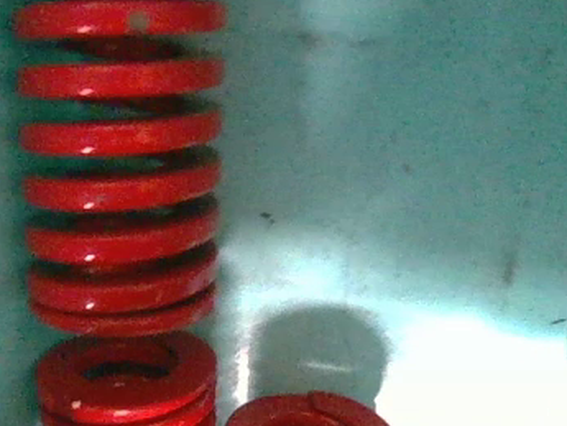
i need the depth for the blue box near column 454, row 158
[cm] 11.1 cm.
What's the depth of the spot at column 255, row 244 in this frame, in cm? 11.6 cm.
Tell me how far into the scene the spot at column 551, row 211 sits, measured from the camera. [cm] 11.2 cm.
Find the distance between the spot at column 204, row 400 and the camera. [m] 0.098 m.
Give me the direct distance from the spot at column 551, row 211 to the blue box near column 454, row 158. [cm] 2.0 cm.
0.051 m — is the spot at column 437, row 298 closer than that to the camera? No.
